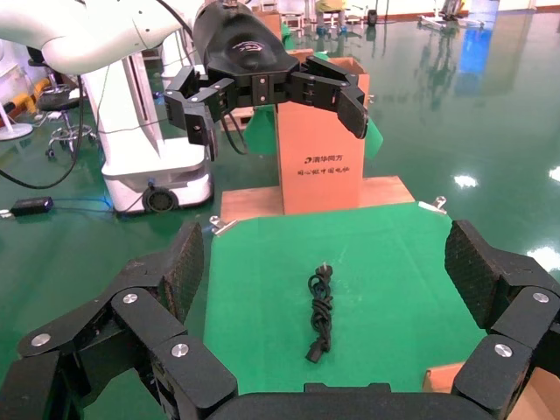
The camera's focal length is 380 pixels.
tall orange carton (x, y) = (321, 141)
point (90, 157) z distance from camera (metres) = 1.368
